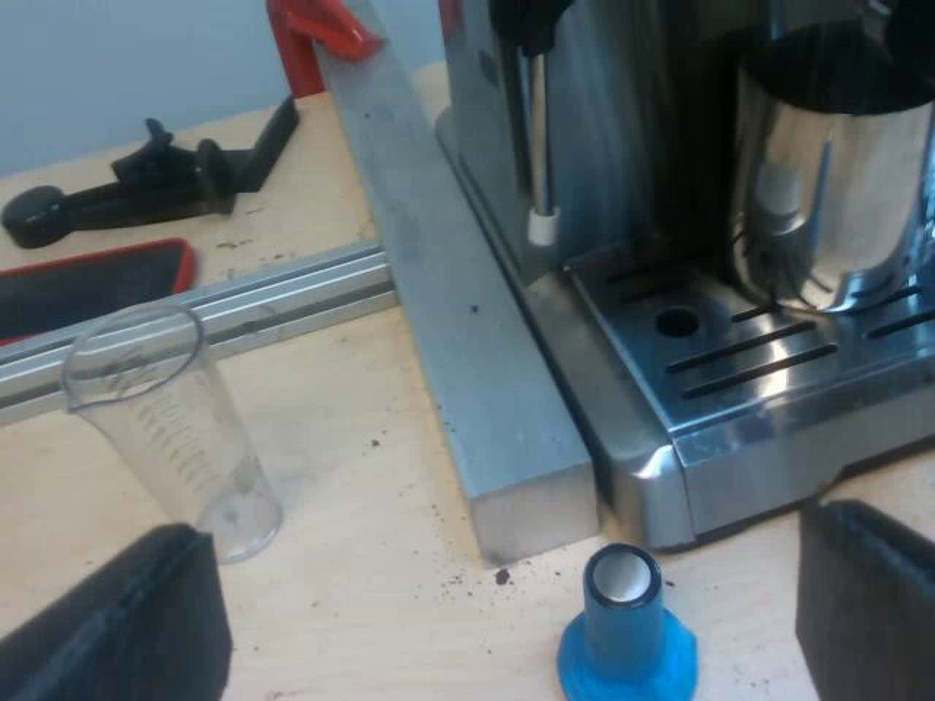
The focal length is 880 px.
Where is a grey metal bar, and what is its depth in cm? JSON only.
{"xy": [452, 320], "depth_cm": 41.3}
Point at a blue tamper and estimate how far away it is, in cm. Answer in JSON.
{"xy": [628, 636], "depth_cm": 28.9}
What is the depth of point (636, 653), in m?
0.298
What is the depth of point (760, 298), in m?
0.378
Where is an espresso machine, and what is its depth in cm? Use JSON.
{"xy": [585, 119], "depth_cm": 36.9}
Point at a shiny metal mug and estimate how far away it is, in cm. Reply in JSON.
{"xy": [833, 168], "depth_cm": 32.6}
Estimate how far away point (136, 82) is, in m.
0.718
